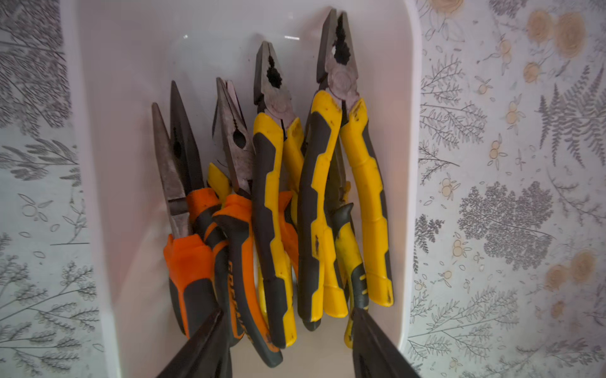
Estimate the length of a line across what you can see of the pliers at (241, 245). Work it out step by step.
Actual size ~ 15.7 cm
Edges: (219, 77), (256, 350)
Size in pixels = sqrt((256 - 219)**2 + (350 - 77)**2) = 275 px
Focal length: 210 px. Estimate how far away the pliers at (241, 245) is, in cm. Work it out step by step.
Distance from the camera = focal length * actual size / size in pixels = 210 * 15.7 / 275 = 12.0 cm
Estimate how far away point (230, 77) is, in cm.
14.8
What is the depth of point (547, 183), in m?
0.223
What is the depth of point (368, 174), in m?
0.129
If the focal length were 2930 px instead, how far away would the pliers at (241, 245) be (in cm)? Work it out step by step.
Distance from the camera = focal length * actual size / size in pixels = 2930 * 15.7 / 275 = 167.3 cm
